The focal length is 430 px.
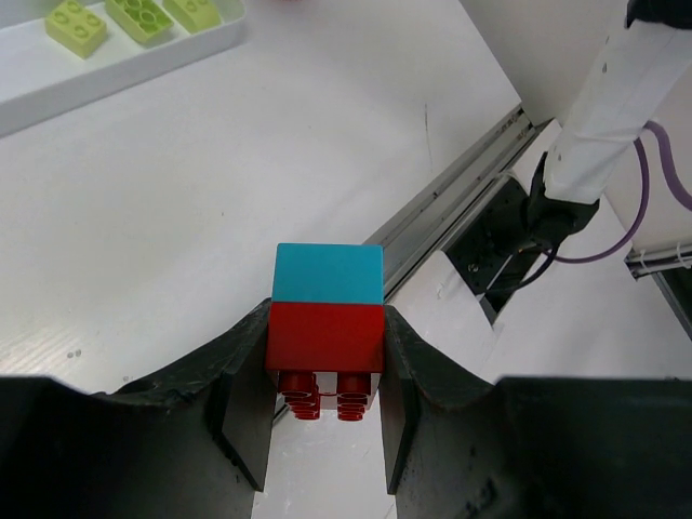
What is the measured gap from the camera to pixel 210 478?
0.238 feet

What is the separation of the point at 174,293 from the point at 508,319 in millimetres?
420

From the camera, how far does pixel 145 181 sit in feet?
1.196

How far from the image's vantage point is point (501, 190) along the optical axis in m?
0.600

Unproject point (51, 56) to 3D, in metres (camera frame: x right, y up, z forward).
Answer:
(-0.242, 0.170, 0.345)

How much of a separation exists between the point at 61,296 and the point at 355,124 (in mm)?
347

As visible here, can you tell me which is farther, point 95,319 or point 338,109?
point 338,109

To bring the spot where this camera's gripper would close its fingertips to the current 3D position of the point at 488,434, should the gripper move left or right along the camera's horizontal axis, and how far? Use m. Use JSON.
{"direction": "right", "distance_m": 0.021}

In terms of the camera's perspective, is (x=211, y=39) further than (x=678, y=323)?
No

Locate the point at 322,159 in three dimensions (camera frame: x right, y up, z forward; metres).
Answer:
(-0.025, 0.114, 0.466)

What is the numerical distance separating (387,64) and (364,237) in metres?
0.245

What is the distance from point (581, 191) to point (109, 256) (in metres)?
0.437

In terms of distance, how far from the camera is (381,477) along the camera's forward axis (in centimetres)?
41.7

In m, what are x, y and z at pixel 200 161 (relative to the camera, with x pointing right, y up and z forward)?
(-0.135, 0.095, 0.394)

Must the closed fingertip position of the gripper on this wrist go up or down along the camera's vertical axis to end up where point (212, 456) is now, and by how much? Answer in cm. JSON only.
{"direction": "down", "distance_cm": 1.7}

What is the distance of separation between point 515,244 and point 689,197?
360 millimetres

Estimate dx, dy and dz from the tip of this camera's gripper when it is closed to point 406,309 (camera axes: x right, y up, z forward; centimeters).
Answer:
(7.3, -3.5, 32.3)

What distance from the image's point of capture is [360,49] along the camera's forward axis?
53.2 centimetres

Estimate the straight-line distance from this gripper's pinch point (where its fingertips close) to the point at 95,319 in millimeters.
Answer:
256

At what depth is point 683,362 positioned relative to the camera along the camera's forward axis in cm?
78.9

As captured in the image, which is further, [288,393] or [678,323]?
[678,323]

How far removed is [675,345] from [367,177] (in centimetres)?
70.8

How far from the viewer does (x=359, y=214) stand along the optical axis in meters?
0.476

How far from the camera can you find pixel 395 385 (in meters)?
0.095

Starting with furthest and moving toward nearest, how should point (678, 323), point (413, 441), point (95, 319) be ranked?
point (678, 323) → point (95, 319) → point (413, 441)

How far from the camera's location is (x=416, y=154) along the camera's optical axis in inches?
21.40

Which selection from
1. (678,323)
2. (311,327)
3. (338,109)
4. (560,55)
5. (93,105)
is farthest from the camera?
(678,323)
